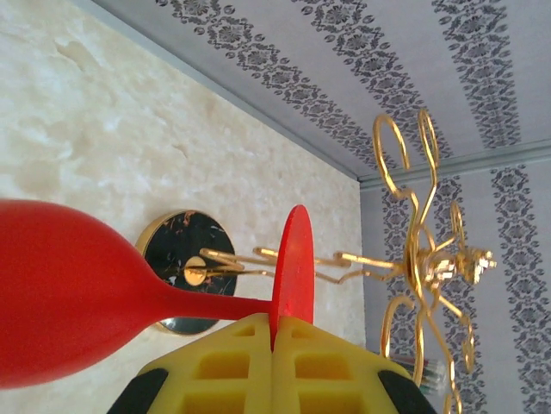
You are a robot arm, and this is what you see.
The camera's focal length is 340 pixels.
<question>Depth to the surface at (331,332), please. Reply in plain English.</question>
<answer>Approximately 28.0in.</answer>
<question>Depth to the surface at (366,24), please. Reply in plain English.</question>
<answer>Approximately 17.4in.</answer>
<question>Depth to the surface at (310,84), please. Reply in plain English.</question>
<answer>Approximately 22.4in.</answer>
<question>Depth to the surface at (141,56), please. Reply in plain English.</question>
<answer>Approximately 16.7in.</answer>
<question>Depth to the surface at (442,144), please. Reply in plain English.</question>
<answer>Approximately 30.5in.</answer>
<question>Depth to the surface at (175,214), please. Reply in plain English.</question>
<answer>Approximately 16.2in.</answer>
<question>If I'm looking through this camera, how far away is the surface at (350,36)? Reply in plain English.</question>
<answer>Approximately 18.2in.</answer>
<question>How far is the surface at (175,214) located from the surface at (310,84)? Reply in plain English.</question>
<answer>Looks like 12.7in.</answer>
